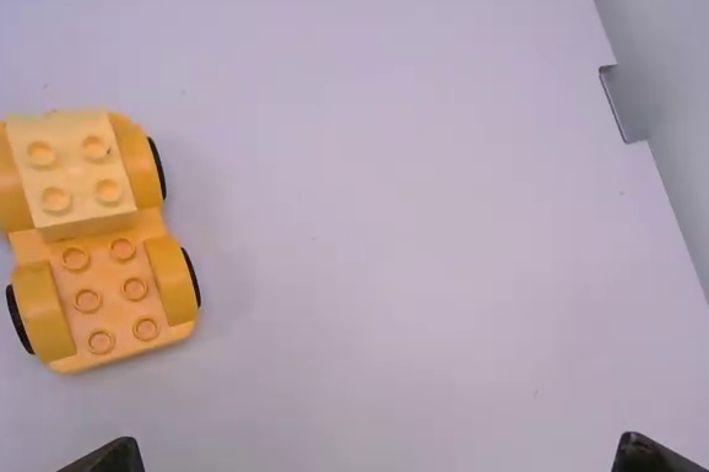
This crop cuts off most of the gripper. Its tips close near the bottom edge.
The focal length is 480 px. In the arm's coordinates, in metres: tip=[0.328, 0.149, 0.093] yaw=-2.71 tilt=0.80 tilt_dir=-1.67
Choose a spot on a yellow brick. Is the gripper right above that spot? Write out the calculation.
Yellow brick: at (76, 171)
Where the gripper would land: (242, 426)
Error right in the image ≈ -0.069 m
Error up in the image ≈ 0.088 m
Image right, in the arm's axes = (cos(yaw), sin(yaw)) = (cos(-2.71), sin(-2.71)) = (-0.908, -0.418)
Image up, in the arm's axes = (-sin(yaw), cos(yaw)) = (0.418, -0.908)
Move = error right · image right + error up · image up = -0.069 · (-0.908, -0.418) + 0.088 · (0.418, -0.908) = (0.099, -0.051) m
Goal = tip + move = (0.328, 0.149) + (0.099, -0.051) = (0.427, 0.098) m
Length of the move = √(0.099² + (-0.051)²) = 0.111 m
Lined up (within 0.02 m)? 0.111 ≥ 0.02, so no
